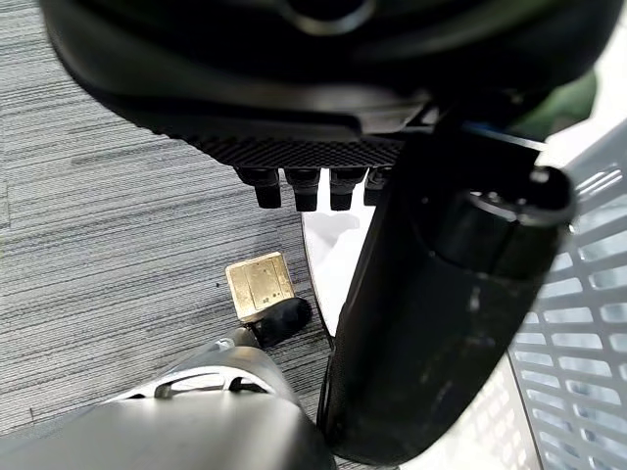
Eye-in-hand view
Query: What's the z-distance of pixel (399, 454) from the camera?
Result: It's roughly 73 millimetres from the lens.
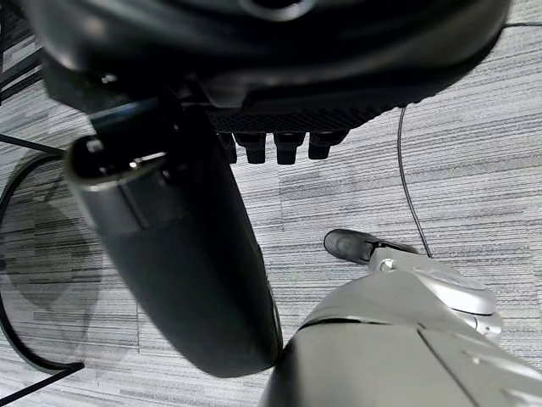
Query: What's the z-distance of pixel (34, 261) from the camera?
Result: It's roughly 1037 millimetres from the lens.
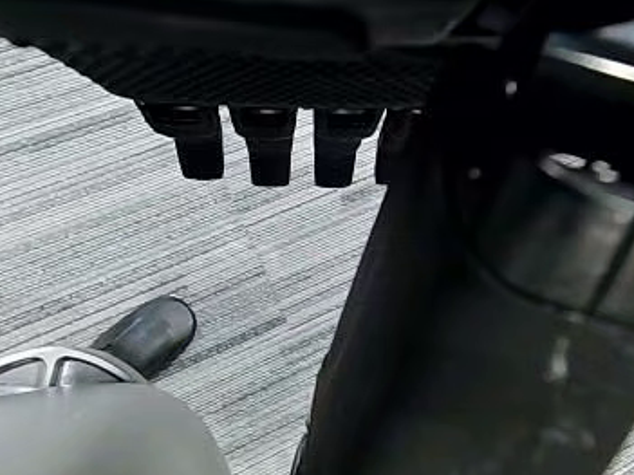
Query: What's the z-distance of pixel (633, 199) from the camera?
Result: It's roughly 42 millimetres from the lens.
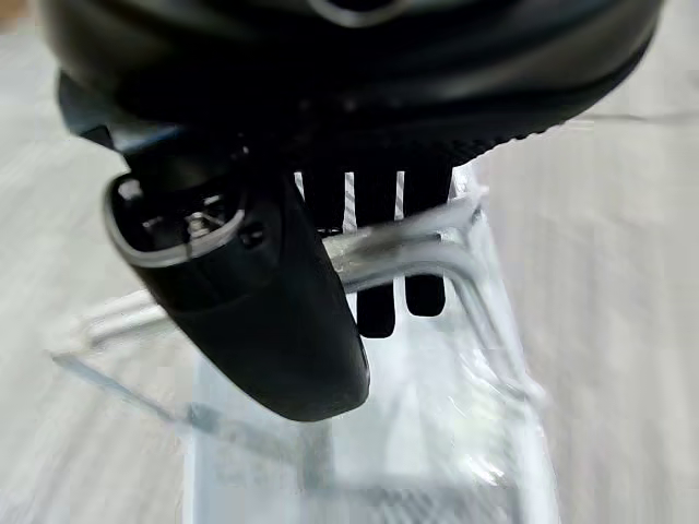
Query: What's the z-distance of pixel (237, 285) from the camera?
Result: It's roughly 60 millimetres from the lens.
